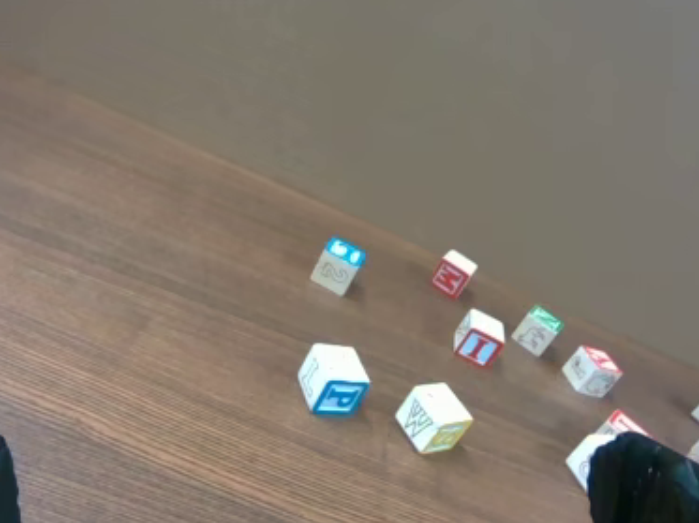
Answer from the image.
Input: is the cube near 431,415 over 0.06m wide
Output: no
